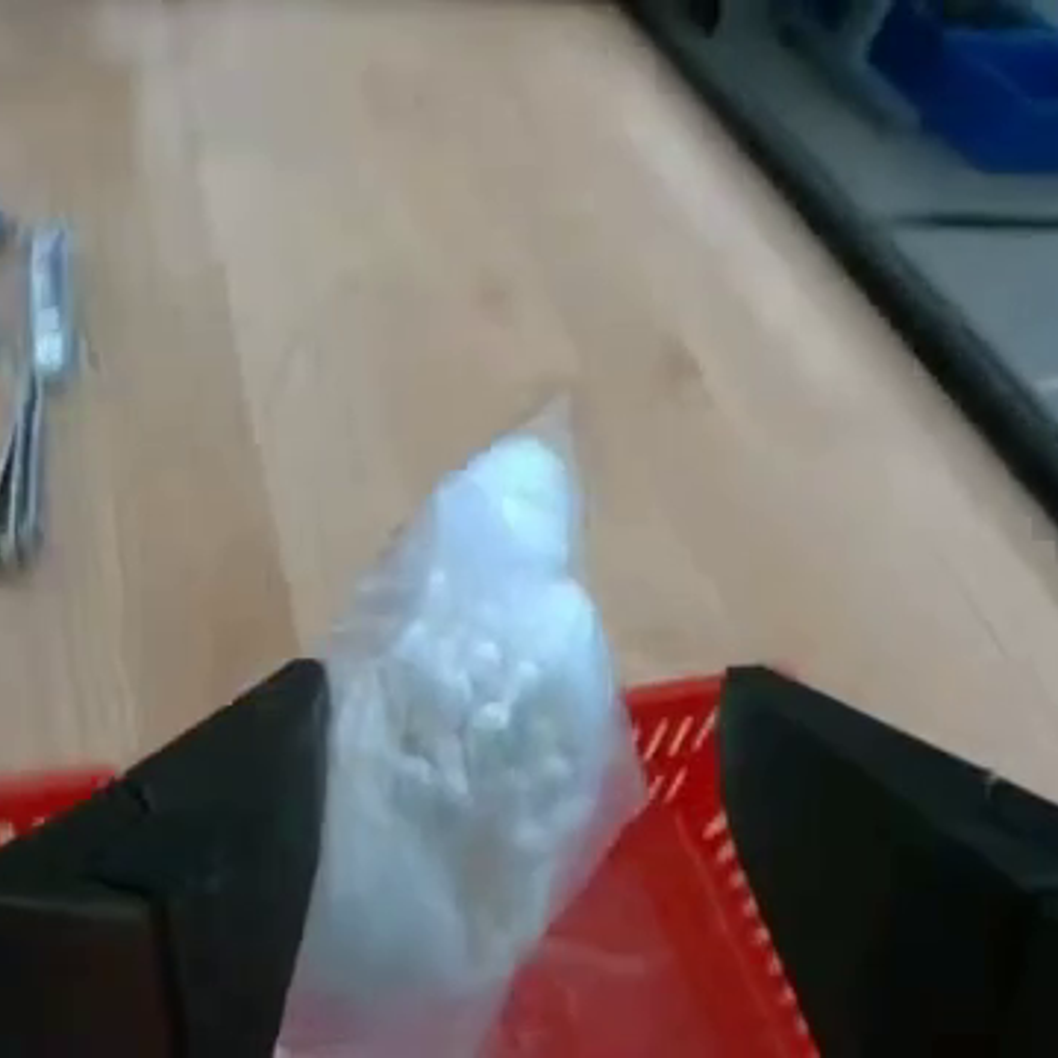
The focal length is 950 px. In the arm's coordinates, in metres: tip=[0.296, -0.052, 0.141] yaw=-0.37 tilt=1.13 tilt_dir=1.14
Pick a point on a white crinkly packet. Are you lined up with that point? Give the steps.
White crinkly packet: at (465, 736)
Going straight down, the gripper lands at: (485, 779)
Offset right in the image ~ -0.003 m
Offset up in the image ~ 0.004 m
Image right, in the arm's axes = (cos(yaw), sin(yaw)) = (cos(-0.37), sin(-0.37)) = (0.932, -0.362)
Image up, in the arm's axes = (-sin(yaw), cos(yaw)) = (0.362, 0.932)
Move = offset right * image right + offset up * image up = -0.003 * (0.932, -0.362) + 0.004 * (0.362, 0.932) = (-0.001, 0.005) m
Target = tip + move = (0.296, -0.052) + (-0.001, 0.005) = (0.295, -0.047) m
Distance to move = sqrt((-0.001)**2 + 0.005**2) = 0.005 m
Lined up (within 0.02 m)? 0.005 < 0.02, so yes
